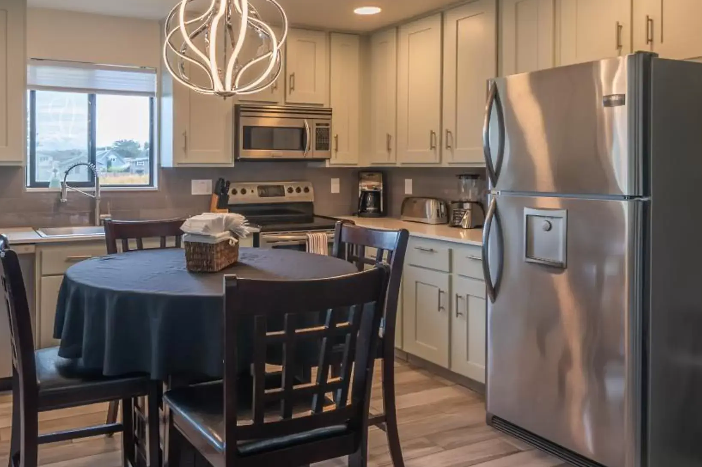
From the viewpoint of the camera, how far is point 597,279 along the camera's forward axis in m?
2.75

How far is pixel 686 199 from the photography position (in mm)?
2739

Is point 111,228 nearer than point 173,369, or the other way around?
point 173,369

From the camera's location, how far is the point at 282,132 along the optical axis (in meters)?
4.43

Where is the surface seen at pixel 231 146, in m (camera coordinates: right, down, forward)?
(-0.83, -0.60, 4.32)

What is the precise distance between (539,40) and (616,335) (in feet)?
5.42

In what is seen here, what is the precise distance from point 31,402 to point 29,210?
2324mm

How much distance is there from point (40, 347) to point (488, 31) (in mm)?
3209

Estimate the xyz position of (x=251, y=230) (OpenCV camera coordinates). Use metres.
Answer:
(-0.41, -0.02, 2.58)

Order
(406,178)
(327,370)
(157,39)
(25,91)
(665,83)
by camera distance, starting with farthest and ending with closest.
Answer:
(406,178), (157,39), (25,91), (665,83), (327,370)

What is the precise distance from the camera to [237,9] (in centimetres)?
233

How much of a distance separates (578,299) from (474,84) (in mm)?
1631

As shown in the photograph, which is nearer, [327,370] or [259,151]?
[327,370]

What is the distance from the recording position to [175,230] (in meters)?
3.01

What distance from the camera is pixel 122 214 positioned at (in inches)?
163

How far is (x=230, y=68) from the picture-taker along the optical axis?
2.32 metres

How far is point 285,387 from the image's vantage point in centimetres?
163

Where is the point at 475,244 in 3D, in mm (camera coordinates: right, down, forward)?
(639, 47, 3586)

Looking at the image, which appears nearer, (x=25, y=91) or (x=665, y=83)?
(x=665, y=83)

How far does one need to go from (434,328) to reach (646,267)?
1523mm

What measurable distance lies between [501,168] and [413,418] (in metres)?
1.31

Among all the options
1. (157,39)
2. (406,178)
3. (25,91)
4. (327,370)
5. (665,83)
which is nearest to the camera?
(327,370)

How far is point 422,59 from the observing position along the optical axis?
171 inches
